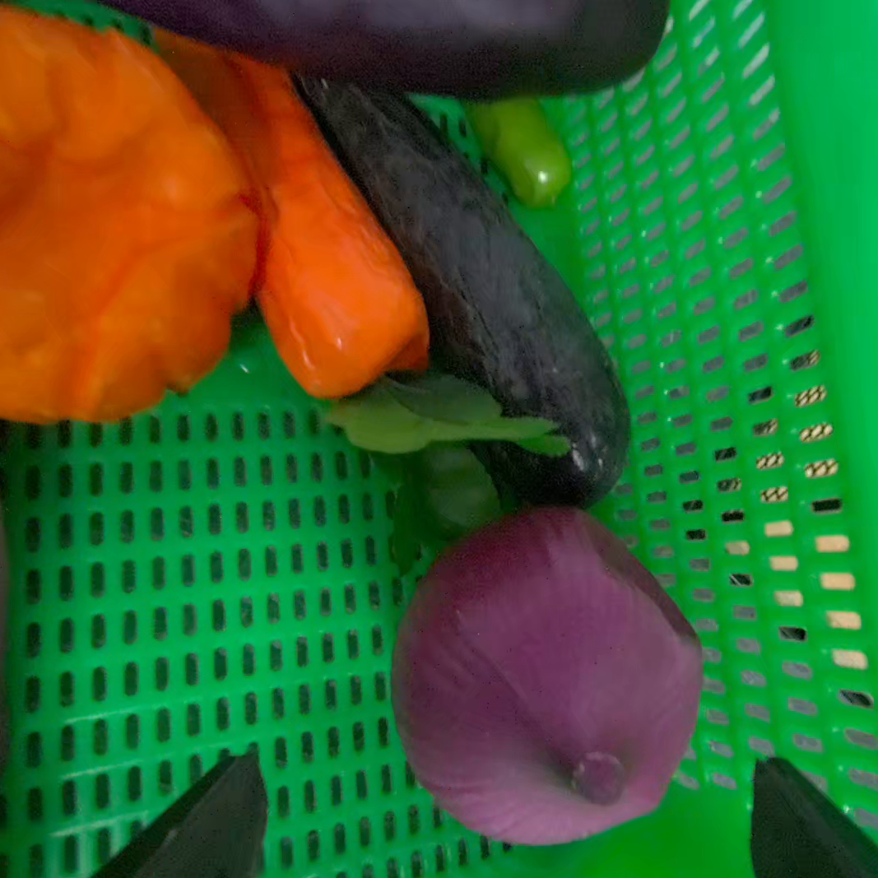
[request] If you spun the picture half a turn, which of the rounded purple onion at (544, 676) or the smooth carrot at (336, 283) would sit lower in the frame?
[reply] the smooth carrot
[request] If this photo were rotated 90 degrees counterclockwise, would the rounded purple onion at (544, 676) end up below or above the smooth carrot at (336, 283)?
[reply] above
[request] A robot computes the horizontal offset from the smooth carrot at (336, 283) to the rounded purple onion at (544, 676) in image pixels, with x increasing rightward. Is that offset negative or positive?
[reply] positive
